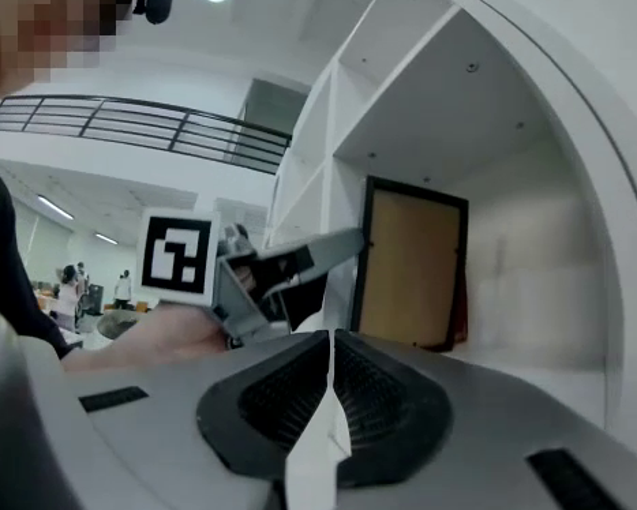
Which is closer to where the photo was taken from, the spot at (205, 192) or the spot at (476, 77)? spot at (476, 77)
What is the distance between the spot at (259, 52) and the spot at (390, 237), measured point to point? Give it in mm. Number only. 4306
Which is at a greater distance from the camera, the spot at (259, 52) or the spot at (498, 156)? spot at (259, 52)
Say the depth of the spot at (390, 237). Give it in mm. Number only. 207
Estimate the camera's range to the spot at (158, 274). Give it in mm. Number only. 127
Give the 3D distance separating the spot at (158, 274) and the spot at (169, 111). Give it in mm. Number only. 3490
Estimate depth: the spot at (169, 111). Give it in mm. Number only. 2150
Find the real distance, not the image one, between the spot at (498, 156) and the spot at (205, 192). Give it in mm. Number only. 2530
